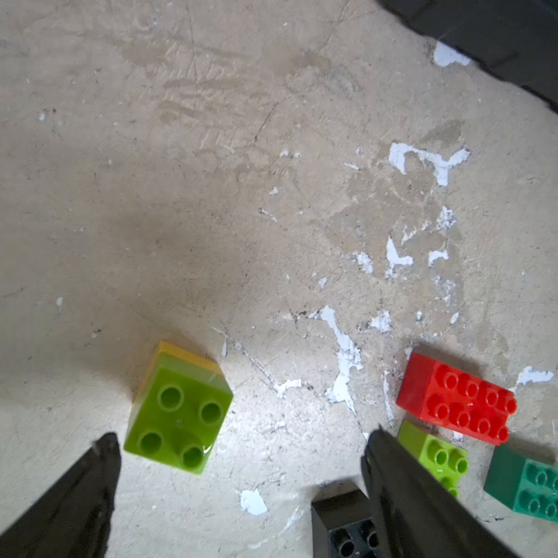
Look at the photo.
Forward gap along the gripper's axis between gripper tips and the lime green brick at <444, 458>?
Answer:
Roughly 4.7 cm
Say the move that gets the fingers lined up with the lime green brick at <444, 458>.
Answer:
Right by 10.6 cm, down by 7.3 cm
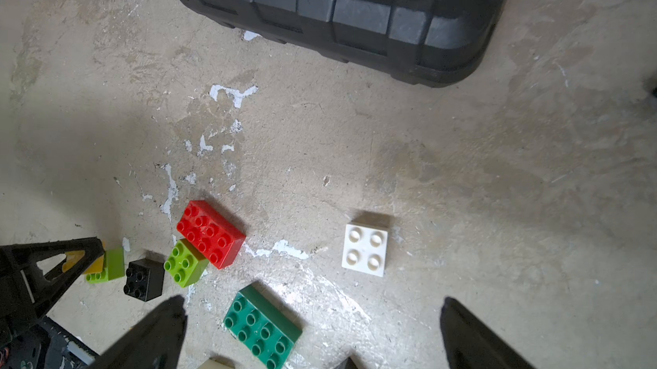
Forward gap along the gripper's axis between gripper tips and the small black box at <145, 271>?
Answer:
Roughly 13.6 cm
